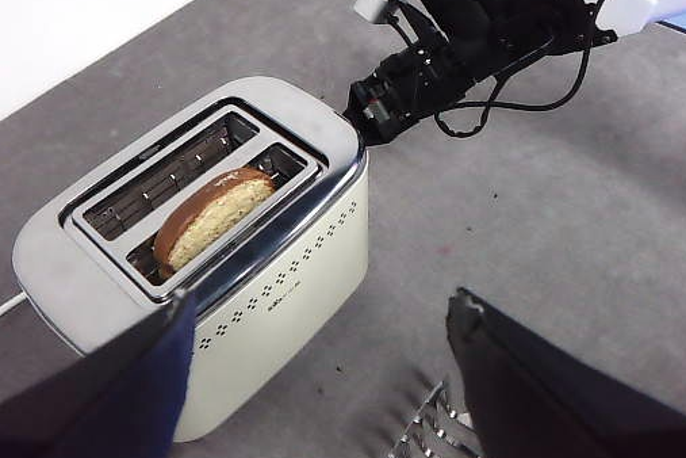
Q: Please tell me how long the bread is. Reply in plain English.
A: Roughly 9.3 cm.
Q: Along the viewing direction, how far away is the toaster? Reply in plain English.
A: That's 41.6 cm.
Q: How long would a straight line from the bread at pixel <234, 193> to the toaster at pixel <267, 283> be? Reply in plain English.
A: Approximately 6.6 cm.
